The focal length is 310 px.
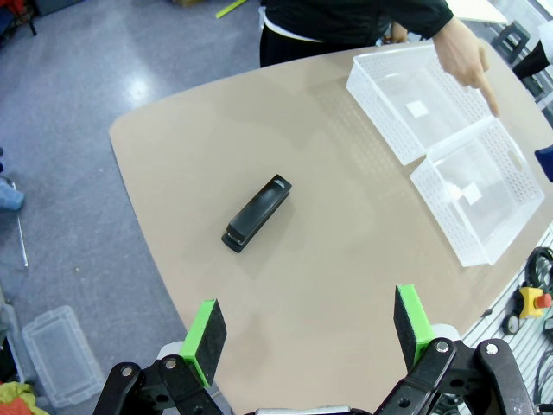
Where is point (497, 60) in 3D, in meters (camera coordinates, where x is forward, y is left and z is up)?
(0.794, -0.757, 0.523)

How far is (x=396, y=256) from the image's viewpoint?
470mm

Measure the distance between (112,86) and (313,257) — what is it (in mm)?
1694

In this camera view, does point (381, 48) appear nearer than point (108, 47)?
Yes

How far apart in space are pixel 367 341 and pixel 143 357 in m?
1.055

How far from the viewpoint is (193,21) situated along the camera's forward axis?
183.5 cm

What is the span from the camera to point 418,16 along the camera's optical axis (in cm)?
37.7

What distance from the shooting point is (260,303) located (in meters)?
0.409

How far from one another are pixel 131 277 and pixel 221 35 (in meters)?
1.584

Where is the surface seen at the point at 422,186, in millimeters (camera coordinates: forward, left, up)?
(505, -252, 45)

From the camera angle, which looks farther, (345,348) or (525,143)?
(525,143)

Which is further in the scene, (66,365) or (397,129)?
(66,365)

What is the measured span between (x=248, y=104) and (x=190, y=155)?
0.139 meters

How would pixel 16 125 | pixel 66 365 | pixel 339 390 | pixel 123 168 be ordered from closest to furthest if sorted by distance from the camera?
1. pixel 339 390
2. pixel 123 168
3. pixel 66 365
4. pixel 16 125

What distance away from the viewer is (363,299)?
436 mm

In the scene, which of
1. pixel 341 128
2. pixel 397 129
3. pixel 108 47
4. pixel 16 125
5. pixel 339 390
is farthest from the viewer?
pixel 108 47

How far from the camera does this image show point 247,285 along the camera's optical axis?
1.357ft

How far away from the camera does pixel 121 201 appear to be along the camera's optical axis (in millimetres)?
1331

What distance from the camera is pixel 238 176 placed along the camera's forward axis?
0.465 m

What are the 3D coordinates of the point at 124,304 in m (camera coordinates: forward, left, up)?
(1.173, 0.640, -0.389)

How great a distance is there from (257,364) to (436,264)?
33.2 centimetres

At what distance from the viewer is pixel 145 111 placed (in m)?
0.475

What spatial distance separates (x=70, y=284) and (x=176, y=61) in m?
1.373
